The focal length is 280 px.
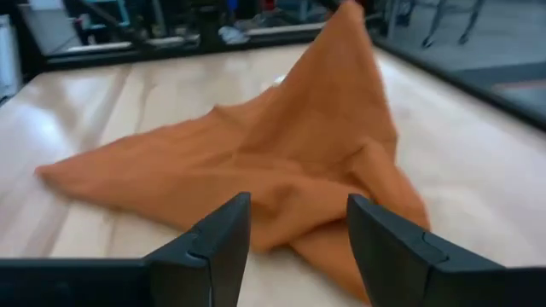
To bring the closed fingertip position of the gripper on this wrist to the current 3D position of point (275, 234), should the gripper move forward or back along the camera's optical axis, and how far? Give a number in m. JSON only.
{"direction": "forward", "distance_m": 0.103}

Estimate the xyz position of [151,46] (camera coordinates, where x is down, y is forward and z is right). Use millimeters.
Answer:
(-237, 604, -270)

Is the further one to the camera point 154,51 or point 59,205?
point 154,51

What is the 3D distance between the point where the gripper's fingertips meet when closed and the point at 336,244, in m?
0.113

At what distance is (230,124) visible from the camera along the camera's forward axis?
13.93 inches

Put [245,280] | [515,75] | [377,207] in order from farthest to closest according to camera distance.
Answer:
[515,75], [245,280], [377,207]

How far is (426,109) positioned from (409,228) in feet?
1.251

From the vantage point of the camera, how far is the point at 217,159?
0.979 ft

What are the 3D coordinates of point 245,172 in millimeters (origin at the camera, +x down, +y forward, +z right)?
(17, 263, -28)

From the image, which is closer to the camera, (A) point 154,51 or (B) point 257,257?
(B) point 257,257

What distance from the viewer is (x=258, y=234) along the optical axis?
0.712ft

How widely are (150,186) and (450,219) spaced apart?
0.895ft

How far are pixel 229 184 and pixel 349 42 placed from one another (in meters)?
0.179

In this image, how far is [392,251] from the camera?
0.237 feet

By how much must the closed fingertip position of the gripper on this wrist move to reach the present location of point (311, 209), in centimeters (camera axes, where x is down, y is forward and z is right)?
(2.3, 10.1, 1.7)

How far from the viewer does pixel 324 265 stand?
201mm

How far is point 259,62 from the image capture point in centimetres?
58.3

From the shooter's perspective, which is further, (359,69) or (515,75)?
(515,75)

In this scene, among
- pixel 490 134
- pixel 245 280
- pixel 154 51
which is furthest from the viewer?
pixel 154 51

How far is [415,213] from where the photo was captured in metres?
0.209

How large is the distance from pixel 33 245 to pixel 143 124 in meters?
0.198

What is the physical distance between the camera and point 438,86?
463mm

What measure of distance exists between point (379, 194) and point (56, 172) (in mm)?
326

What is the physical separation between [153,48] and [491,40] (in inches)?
165.24

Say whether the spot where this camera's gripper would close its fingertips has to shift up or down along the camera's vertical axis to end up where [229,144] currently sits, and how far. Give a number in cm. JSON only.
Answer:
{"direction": "up", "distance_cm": 3.0}

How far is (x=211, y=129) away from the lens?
1.162ft

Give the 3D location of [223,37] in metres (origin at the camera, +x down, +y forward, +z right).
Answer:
(-0.275, 0.646, -0.121)
